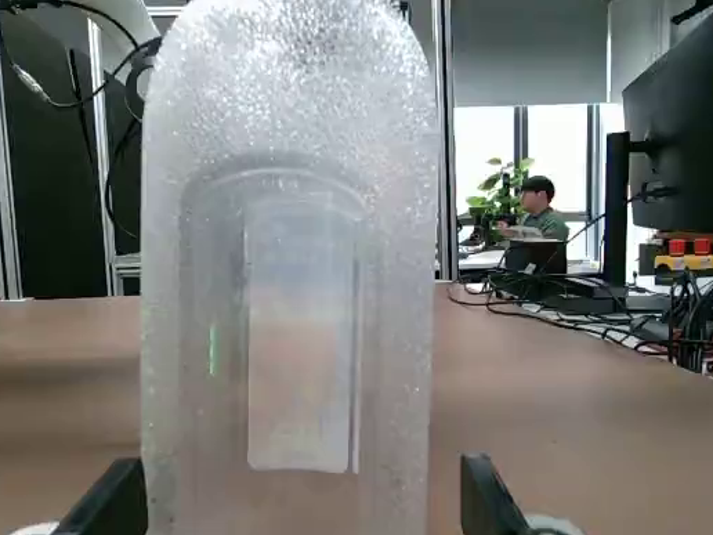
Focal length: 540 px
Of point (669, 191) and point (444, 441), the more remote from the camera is point (669, 191).
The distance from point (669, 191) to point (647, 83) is 8.8 inches.
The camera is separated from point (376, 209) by 5.3 inches.
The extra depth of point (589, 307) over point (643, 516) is 24.9 inches.
